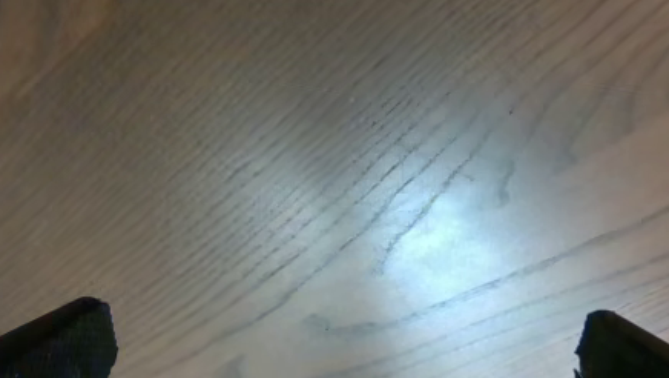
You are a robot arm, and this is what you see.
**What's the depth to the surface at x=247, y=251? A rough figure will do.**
approximately 26 centimeters

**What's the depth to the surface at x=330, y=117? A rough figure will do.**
approximately 22 centimeters

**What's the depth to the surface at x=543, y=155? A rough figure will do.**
approximately 23 centimeters

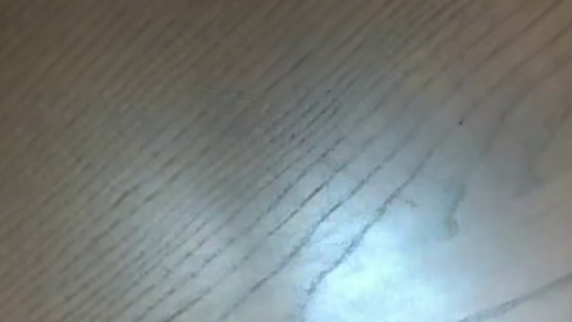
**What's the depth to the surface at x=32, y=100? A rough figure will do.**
approximately 22 centimeters

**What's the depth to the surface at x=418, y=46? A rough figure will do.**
approximately 22 centimeters

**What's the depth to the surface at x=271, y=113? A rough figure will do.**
approximately 22 centimeters

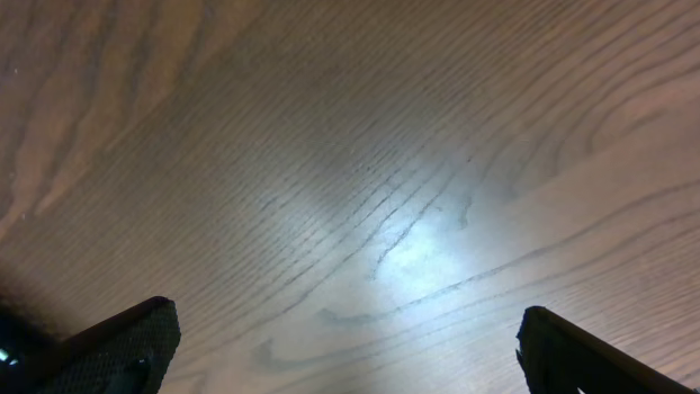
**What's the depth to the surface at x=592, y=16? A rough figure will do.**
approximately 19 centimeters

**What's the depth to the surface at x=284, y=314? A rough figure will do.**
approximately 28 centimeters

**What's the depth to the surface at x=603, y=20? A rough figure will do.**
approximately 19 centimeters

